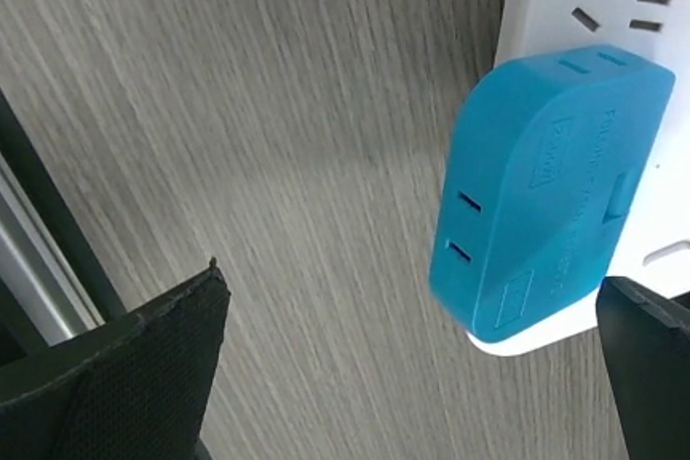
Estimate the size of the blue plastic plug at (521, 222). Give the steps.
True size: about 6.6 cm
Edges: (480, 339), (585, 48)
Apparent size = sqrt((585 - 480)^2 + (339 - 48)^2) = 309 px
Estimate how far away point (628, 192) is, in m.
0.15
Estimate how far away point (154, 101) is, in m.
0.18
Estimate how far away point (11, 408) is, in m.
0.07
